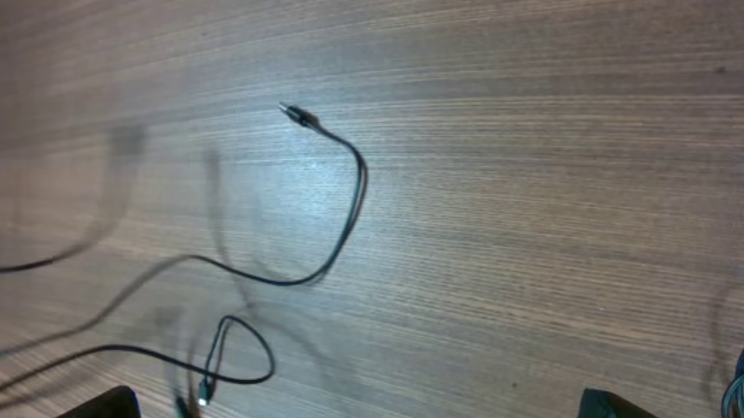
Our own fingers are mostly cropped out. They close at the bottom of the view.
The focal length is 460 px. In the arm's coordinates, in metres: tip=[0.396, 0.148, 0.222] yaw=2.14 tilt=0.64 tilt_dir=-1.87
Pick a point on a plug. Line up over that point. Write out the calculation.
Plug: at (182, 411)
Spot straight below the gripper: (518, 311)
Gap right in the image ≈ -0.313 m
Gap up in the image ≈ -0.113 m
Image right, in the arm's axes = (cos(yaw), sin(yaw)) = (cos(2.14), sin(2.14)) = (-0.539, 0.842)
Image up, in the arm's axes = (-sin(yaw), cos(yaw)) = (-0.842, -0.539)
Move = gap right × image right + gap up × image up = -0.313 × (-0.539, 0.842) + (-0.113) × (-0.842, -0.539) = (0.264, -0.203) m
New position = tip + move = (0.396, 0.148) + (0.264, -0.203) = (0.660, -0.055) m
Length of the move = √(0.264² + (-0.203)²) = 0.333 m
Lined up before moving (within 0.02 m)? 0.333 ≥ 0.02, so no
